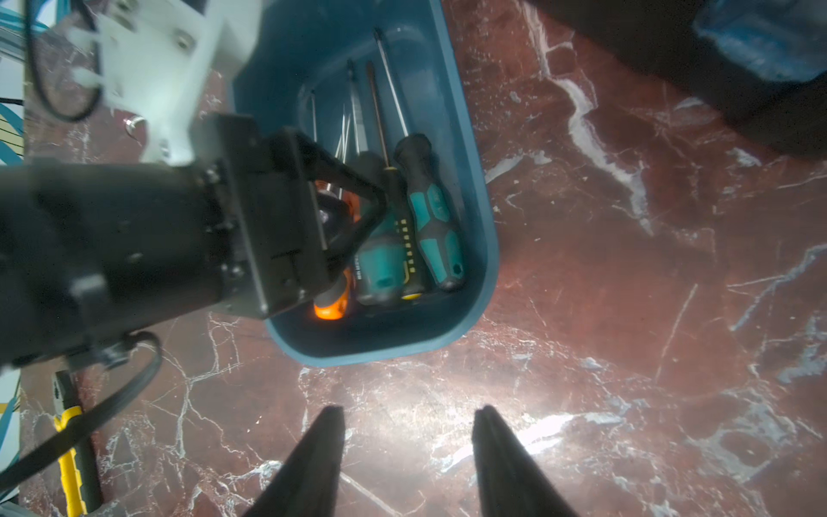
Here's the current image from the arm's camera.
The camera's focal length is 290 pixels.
The gap between the jaw tips and the screwdriver at (437, 228) is about twelve centimetres.
